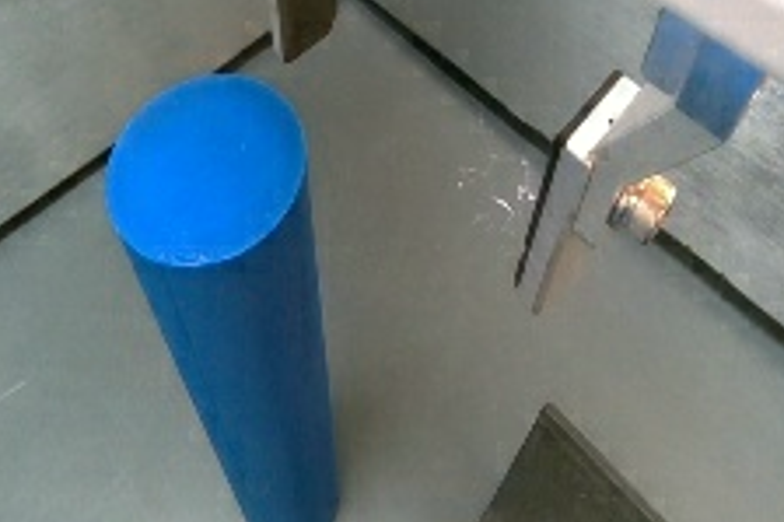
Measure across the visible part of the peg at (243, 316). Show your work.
Actual size: about 3.9 cm
Edges: (160, 325), (320, 309)
Size in the image = sqrt((320 - 160)^2 + (325 - 309)^2) = 161 px
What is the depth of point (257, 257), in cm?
11.2
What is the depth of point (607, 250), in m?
0.290
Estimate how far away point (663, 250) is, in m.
0.290
